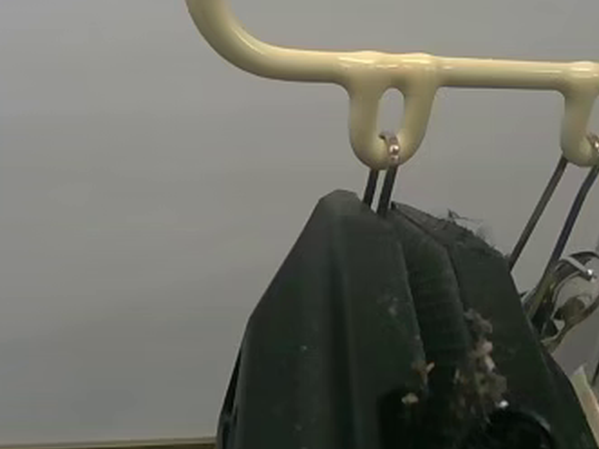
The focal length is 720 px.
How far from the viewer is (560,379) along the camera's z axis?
0.235ft

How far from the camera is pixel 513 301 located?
76 millimetres

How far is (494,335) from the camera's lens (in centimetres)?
7.1

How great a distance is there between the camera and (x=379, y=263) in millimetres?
74

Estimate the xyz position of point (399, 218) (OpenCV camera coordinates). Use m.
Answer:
(0.013, -0.001, 0.096)

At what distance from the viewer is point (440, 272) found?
7.8 cm

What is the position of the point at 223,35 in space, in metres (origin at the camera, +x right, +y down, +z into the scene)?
(-0.013, -0.031, 0.117)

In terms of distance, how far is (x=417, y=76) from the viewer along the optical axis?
11.6cm

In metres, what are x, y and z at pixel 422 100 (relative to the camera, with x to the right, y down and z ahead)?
(0.020, -0.021, 0.117)

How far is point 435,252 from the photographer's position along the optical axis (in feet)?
0.267

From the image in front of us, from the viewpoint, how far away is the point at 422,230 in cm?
8.8

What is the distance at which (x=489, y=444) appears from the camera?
0.065 metres
